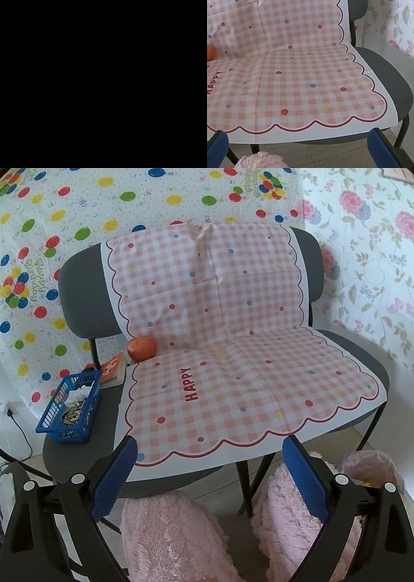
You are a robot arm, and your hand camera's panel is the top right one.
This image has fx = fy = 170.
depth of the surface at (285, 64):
48.8 cm
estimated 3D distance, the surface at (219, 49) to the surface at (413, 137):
90.0 cm
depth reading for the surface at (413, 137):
66.2 cm
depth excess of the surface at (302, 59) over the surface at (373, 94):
14.4 cm
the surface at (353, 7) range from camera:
54.3 cm
